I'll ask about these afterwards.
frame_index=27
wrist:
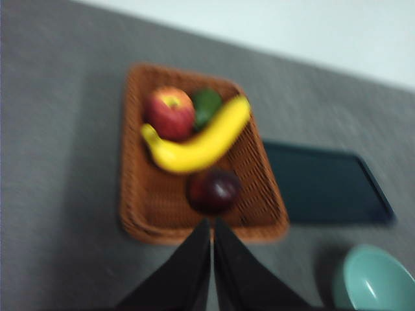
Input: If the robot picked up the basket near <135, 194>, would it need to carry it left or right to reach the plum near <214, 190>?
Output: right
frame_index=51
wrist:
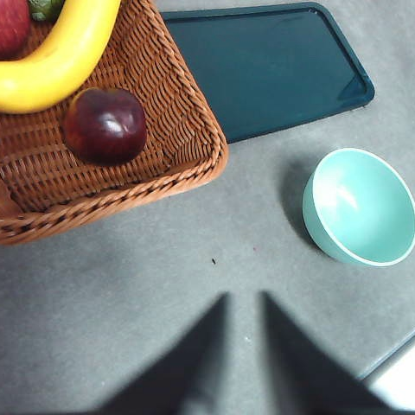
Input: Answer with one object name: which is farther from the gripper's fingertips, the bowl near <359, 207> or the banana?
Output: bowl
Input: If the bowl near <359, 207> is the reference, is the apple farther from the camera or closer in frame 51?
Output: closer
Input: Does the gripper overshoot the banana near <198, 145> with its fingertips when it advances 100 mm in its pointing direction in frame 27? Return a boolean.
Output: False
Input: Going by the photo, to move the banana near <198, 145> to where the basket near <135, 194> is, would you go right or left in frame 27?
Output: left
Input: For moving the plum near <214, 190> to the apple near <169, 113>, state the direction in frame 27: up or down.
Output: up
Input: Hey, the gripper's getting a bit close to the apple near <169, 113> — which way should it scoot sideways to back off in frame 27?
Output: right
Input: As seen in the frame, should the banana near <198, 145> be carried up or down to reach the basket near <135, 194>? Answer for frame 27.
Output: down
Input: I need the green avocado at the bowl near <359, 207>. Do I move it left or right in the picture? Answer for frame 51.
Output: right
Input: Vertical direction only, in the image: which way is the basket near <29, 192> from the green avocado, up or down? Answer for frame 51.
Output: down
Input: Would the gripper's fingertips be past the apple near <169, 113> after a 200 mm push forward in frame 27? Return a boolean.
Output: False
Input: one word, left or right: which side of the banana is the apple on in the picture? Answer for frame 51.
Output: right
